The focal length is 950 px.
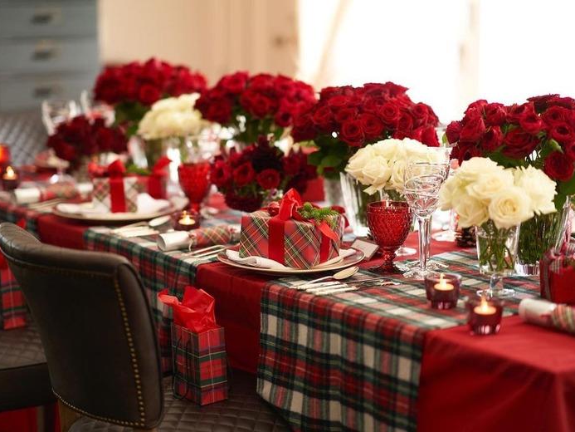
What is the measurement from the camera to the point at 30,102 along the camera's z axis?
522 centimetres

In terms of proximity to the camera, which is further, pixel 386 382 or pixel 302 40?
pixel 302 40

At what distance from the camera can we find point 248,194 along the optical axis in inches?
89.9

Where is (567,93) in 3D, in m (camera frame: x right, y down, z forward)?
(1.08, -0.47, 3.66)

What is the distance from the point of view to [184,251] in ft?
6.78

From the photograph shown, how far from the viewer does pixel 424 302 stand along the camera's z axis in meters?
1.64

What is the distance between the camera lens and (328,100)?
2161mm

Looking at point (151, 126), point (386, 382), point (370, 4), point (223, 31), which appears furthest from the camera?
point (223, 31)

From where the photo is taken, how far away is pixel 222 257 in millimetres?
1938

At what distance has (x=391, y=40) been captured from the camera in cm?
437

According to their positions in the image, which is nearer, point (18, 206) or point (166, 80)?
point (18, 206)

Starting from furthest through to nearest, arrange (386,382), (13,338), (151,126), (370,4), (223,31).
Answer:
(223,31)
(370,4)
(151,126)
(13,338)
(386,382)

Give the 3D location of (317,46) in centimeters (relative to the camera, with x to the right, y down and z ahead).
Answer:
(15, -86, 482)

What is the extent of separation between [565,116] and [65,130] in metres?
1.70

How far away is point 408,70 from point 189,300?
275 cm

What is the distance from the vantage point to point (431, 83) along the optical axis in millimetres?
4284

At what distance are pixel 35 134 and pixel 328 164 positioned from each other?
208cm

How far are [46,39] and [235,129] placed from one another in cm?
285

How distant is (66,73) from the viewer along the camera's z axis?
5.31 metres

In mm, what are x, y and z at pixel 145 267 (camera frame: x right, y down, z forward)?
(-315, 115, 2099)

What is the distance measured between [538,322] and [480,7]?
9.22 feet

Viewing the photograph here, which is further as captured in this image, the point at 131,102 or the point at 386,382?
the point at 131,102

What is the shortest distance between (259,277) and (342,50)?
9.30ft
